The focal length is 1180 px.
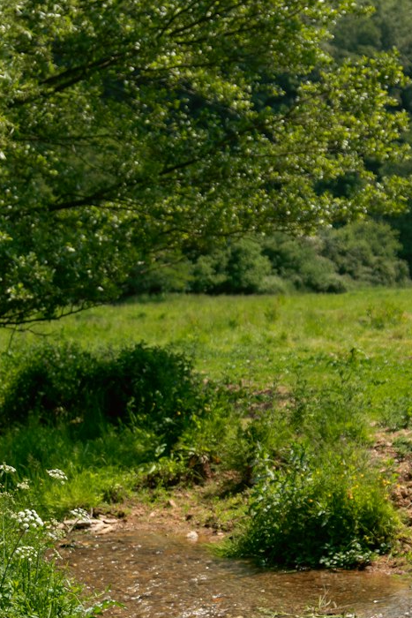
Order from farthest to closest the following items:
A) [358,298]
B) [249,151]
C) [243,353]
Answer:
[358,298]
[243,353]
[249,151]

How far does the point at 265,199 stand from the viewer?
46.6 feet

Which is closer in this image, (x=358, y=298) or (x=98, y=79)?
(x=98, y=79)

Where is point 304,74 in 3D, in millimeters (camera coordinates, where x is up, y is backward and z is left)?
(3026, -15380, -1277)

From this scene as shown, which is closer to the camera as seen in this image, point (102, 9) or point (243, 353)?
point (102, 9)

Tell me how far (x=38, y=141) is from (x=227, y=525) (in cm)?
554

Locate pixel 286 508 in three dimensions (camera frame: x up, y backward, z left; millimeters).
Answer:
(-1634, -9638, -656)

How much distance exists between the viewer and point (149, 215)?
13.7 metres

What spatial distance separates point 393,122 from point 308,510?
22.6 ft

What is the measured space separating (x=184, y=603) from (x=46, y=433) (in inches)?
194

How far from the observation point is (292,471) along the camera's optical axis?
33.4 ft

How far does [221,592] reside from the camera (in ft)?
28.3

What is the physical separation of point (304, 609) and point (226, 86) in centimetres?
774

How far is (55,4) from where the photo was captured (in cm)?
1279

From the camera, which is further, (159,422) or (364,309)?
(364,309)

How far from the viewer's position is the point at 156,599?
847cm

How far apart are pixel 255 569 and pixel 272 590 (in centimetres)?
62

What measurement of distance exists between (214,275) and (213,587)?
1805 inches

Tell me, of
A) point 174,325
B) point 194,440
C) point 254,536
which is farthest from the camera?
point 174,325

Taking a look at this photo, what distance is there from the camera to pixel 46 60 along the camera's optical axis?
13.4 m

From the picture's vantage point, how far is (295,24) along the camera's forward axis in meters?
14.0

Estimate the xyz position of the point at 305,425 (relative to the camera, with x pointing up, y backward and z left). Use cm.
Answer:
(-112, -1143, -96)

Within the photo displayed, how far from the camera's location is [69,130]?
13689 millimetres
